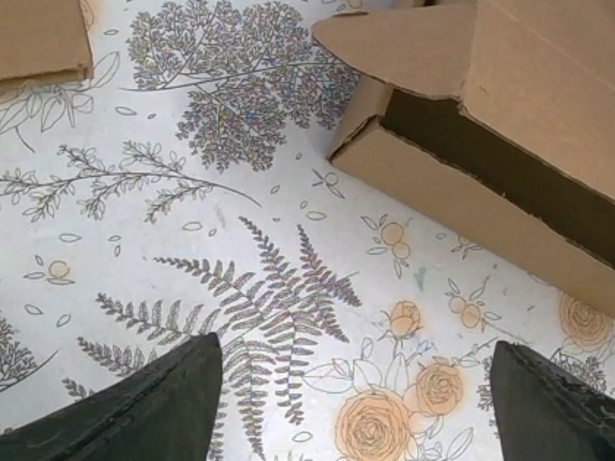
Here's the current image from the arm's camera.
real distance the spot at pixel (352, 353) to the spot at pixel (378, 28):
15.7 centimetres
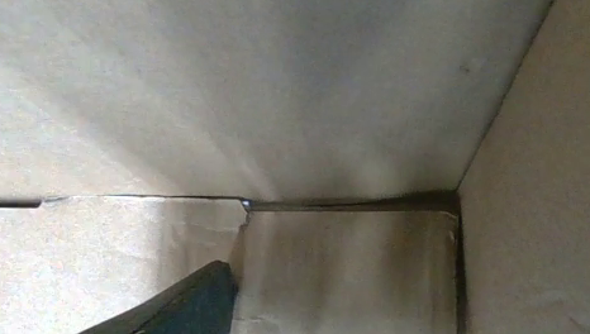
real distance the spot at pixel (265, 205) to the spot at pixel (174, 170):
3.0 centimetres
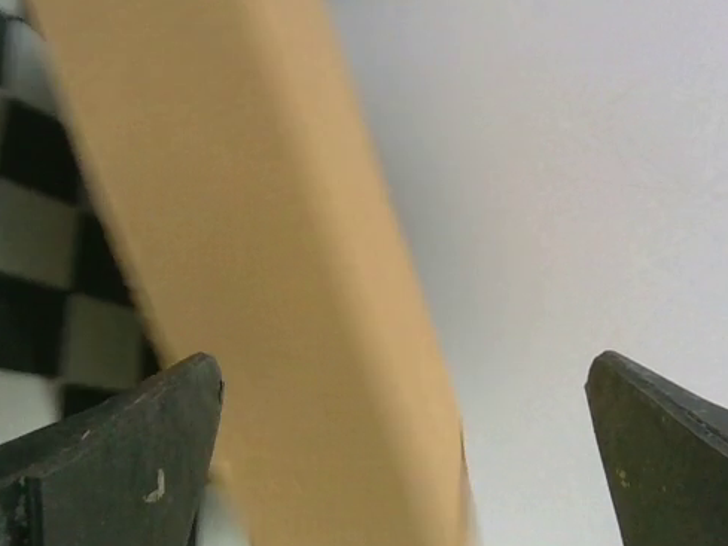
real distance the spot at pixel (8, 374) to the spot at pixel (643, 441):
20.8 centimetres
